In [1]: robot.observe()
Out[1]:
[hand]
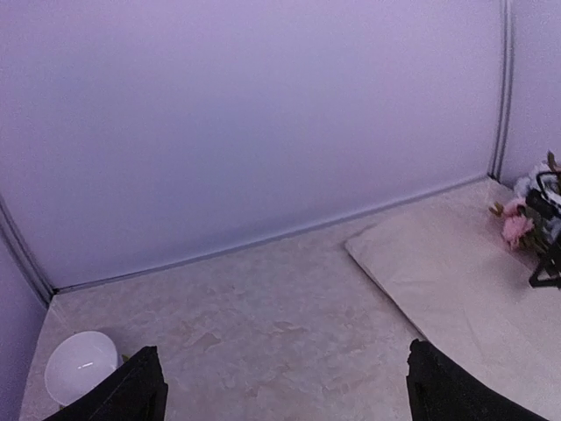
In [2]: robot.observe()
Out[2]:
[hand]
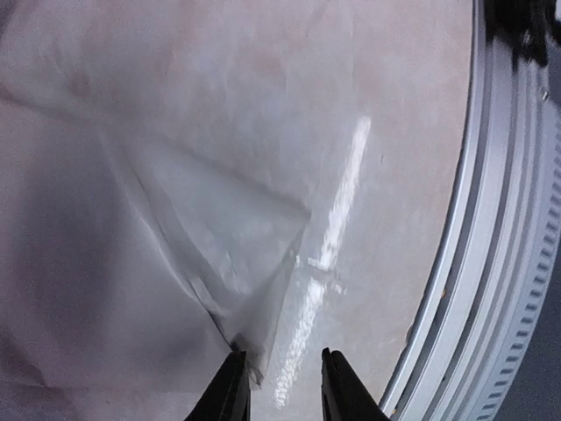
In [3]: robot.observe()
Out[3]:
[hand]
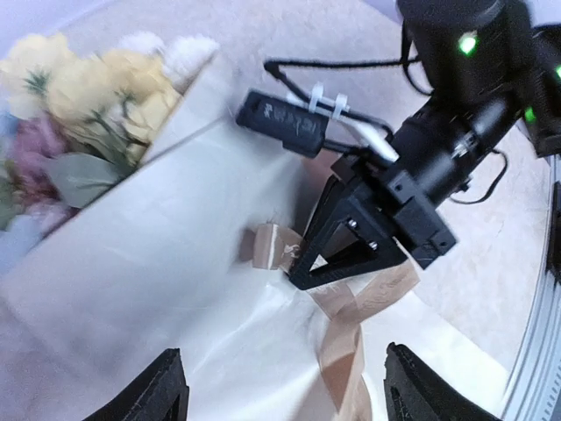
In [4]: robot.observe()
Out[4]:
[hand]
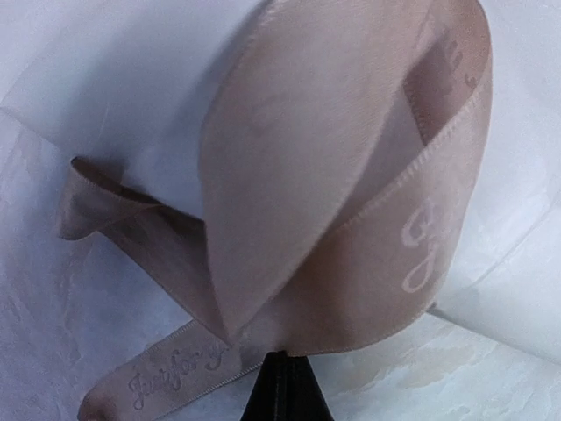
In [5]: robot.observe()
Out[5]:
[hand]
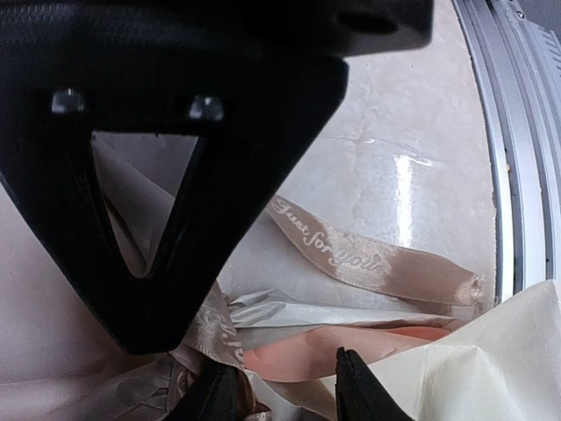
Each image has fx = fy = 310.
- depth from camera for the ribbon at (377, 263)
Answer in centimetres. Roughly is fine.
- Roughly 15 cm.
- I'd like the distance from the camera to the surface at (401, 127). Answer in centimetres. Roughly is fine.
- Looks like 17 cm.
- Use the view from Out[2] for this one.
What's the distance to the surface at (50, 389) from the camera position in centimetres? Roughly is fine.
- It's roughly 13 cm from the lens.
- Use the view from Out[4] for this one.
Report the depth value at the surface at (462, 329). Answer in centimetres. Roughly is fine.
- 9 cm from the camera.
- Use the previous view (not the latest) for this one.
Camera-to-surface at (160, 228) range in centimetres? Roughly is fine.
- 9 cm or so.
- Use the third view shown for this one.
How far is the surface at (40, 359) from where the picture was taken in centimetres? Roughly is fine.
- Roughly 17 cm from the viewpoint.
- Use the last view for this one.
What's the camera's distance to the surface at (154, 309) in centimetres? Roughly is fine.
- 7 cm from the camera.
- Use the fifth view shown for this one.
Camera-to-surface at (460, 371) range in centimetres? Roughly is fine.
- 10 cm or so.
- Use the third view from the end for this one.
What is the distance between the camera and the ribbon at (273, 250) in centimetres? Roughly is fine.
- Its depth is about 19 cm.
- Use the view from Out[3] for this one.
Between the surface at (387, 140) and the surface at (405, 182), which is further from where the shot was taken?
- The surface at (387, 140) is further away.
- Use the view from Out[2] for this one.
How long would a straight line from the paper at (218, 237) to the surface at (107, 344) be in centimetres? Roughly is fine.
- About 9 cm, straight-line.
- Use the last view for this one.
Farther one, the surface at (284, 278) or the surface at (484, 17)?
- the surface at (484, 17)
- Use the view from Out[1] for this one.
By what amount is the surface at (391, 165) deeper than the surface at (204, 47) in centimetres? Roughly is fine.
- The gap is 21 cm.
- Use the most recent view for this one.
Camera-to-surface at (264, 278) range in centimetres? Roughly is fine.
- Its depth is about 15 cm.
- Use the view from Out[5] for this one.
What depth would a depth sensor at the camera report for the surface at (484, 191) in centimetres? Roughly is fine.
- The camera is 16 cm from the surface at (484, 191).
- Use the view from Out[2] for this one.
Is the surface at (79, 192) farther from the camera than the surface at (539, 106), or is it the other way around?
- The surface at (539, 106).
